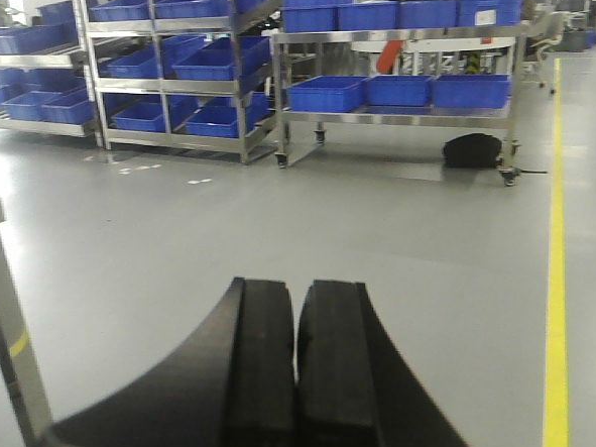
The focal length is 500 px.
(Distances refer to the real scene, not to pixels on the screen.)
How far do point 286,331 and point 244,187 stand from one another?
2855mm

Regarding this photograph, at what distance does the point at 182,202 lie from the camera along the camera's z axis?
273.7 centimetres

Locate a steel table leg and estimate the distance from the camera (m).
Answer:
[7,319], 0.665 m

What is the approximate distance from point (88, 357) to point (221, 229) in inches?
37.85

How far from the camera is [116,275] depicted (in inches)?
78.94

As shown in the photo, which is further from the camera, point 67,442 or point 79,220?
point 79,220

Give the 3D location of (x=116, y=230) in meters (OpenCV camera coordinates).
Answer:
(-0.884, 0.034, 2.421)

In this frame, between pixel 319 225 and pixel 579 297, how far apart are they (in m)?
1.08

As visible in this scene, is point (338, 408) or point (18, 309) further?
point (18, 309)

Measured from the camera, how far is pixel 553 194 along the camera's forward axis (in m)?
2.65

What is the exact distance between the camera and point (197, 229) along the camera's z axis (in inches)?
94.07

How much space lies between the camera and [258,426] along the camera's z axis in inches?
2.91

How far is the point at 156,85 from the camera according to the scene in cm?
341.1

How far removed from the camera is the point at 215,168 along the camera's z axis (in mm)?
3299

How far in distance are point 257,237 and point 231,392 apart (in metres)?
2.21

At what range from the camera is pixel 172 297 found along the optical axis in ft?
6.02

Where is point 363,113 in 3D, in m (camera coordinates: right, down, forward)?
(0.397, -0.666, 3.010)

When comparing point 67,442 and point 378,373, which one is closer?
point 67,442
